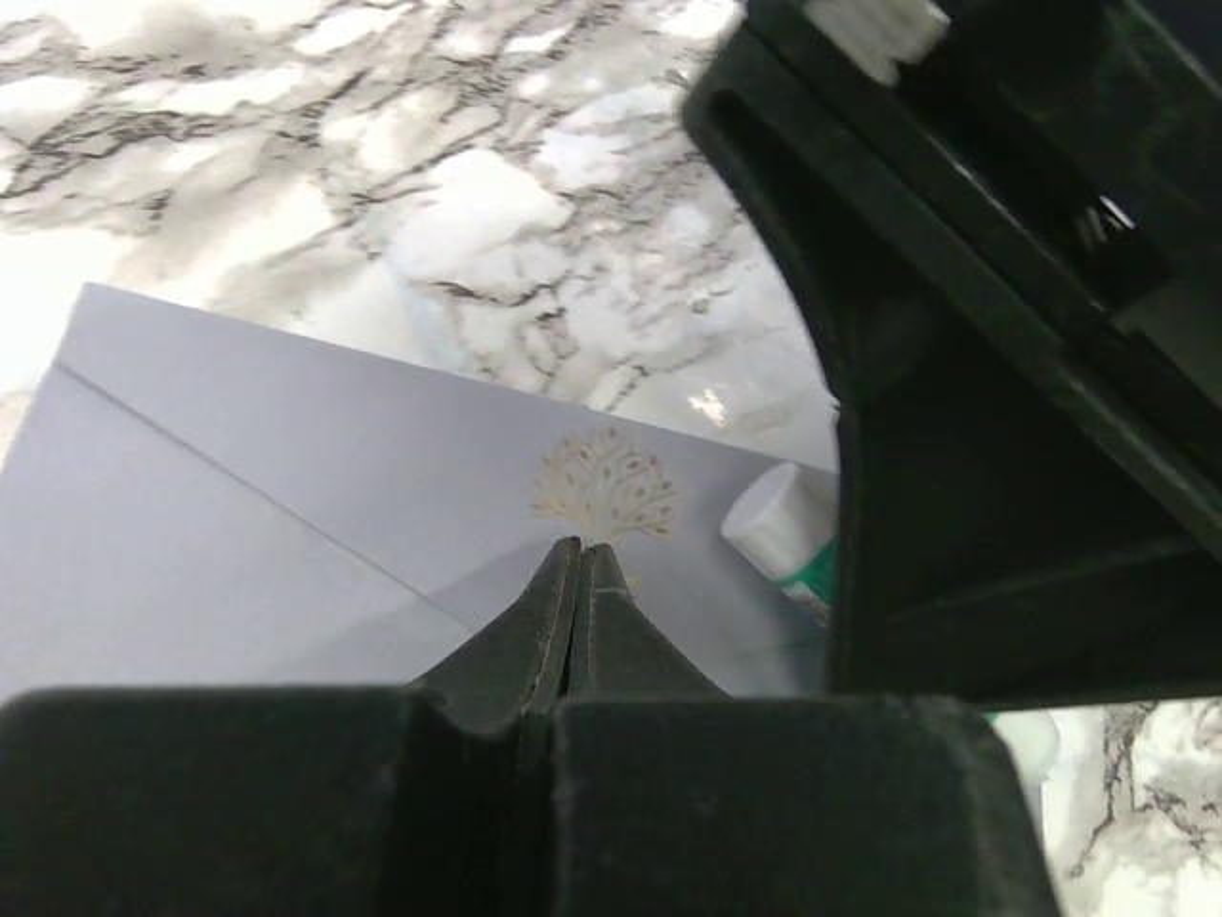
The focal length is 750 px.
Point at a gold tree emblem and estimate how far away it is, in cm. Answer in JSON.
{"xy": [604, 486], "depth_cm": 16.2}
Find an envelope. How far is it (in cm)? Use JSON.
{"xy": [243, 505], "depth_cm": 14.1}
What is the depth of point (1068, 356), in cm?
7.7
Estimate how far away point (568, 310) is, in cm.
17.3
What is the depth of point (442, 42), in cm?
18.7
